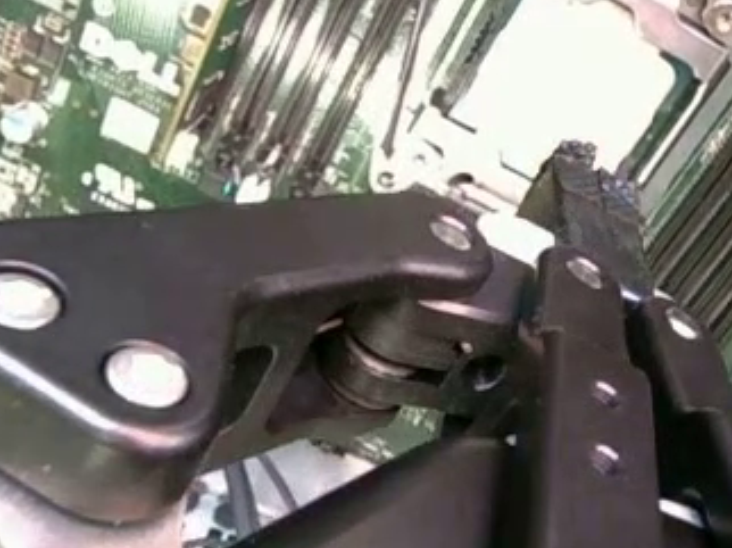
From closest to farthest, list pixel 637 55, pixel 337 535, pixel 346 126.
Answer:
pixel 337 535, pixel 637 55, pixel 346 126

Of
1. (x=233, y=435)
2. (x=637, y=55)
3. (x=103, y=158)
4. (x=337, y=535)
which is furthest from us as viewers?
(x=103, y=158)

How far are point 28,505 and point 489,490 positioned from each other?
3.7 cm

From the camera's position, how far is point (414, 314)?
0.107 metres

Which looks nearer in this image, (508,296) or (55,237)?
(55,237)

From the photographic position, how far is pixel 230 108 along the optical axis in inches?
9.39

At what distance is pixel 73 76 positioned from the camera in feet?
0.814

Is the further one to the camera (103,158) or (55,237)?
(103,158)

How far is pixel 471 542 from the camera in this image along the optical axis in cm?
7.4

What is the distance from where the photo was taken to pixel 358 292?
0.099 metres

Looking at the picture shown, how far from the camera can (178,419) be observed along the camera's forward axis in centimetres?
7.0

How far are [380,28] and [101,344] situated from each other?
16.7 cm

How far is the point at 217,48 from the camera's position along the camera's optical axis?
0.696 feet

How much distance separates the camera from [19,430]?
69 millimetres

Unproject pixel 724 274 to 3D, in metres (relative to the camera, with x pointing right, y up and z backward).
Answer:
(0.100, 0.000, -0.241)

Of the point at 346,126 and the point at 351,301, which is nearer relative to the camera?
the point at 351,301

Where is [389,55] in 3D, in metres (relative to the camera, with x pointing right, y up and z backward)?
(0.006, 0.055, -0.228)

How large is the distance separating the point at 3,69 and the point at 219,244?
0.185 metres

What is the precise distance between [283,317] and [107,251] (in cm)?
1.9

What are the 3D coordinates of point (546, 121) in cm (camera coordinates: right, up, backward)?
(4.5, 3.8, -22.3)

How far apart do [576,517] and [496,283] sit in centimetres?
5.0

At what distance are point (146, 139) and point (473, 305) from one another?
0.165 m

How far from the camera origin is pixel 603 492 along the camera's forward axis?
7.5 centimetres
